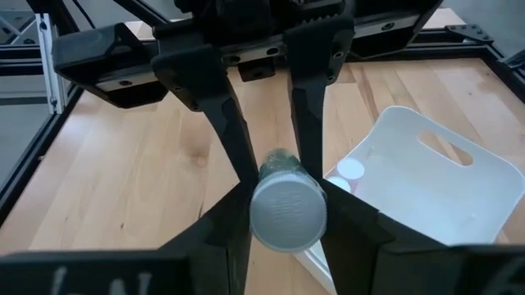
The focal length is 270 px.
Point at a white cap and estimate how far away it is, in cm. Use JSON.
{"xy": [289, 201], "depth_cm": 8.7}
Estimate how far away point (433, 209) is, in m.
0.304
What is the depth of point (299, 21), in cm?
12.5
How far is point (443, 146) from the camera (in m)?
0.364
